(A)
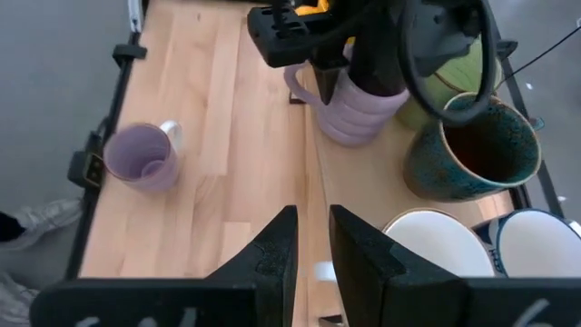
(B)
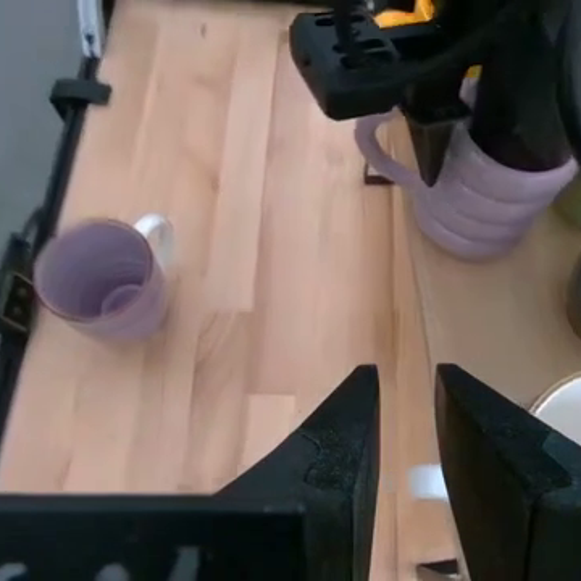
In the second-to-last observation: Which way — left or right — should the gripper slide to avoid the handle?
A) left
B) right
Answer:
B)
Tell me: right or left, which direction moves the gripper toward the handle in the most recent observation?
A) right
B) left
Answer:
B)
